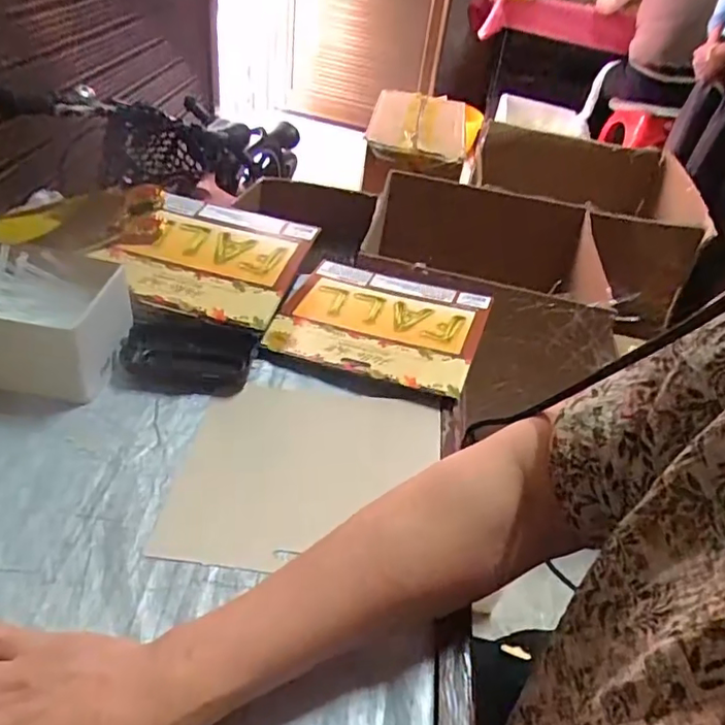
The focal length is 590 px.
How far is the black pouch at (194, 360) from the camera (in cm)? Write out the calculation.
Edge pixels: (118, 354), (251, 360)
True span ≈ 11.4 cm
Apparent span = √((251 - 118)² + (360 - 354)²) = 133 px
Depth = focal length · true span / apparent span = 590 · 11.4 / 133 = 50.6 cm
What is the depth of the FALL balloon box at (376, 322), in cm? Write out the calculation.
Edge pixels: (284, 302), (475, 351)
True span ≈ 19.3 cm
Apparent span = √((475 - 284)² + (351 - 302)²) = 197 px
Depth = focal length · true span / apparent span = 590 · 19.3 / 197 = 57.8 cm
